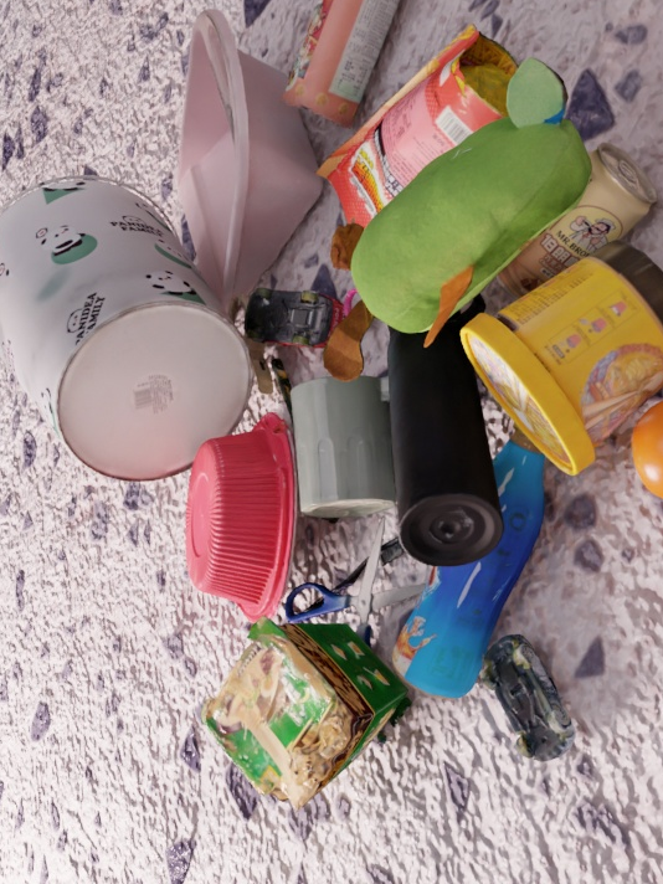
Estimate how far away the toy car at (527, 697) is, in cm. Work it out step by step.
Edge pixels: (495, 641), (559, 756)
True span: about 9.2 cm
Apparent span = sqrt((559 - 495)^2 + (756 - 641)^2) = 132 px
Focal length: about 1140 px
Depth = focal length * true span / apparent span = 1140 * 9.2 / 132 = 79.5 cm
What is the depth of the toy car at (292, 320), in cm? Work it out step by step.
Edge pixels: (244, 312), (339, 319)
True span: about 8.7 cm
Apparent span = sqrt((339 - 244)^2 + (319 - 312)^2) = 95 px
Depth = focal length * true span / apparent span = 1140 * 8.7 / 95 = 104.4 cm
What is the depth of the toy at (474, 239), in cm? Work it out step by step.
Edge pixels: (323, 362), (578, 131)
True span: about 23.8 cm
Apparent span = sqrt((578 - 323)^2 + (362 - 131)^2) = 344 px
Depth = focal length * true span / apparent span = 1140 * 23.8 / 344 = 78.9 cm
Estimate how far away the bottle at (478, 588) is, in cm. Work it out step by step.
Edge pixels: (540, 453), (422, 689)
True span: about 19.1 cm
Apparent span = sqrt((540 - 422)^2 + (689 - 453)^2) = 264 px
Depth = focal length * true span / apparent span = 1140 * 19.1 / 264 = 82.5 cm
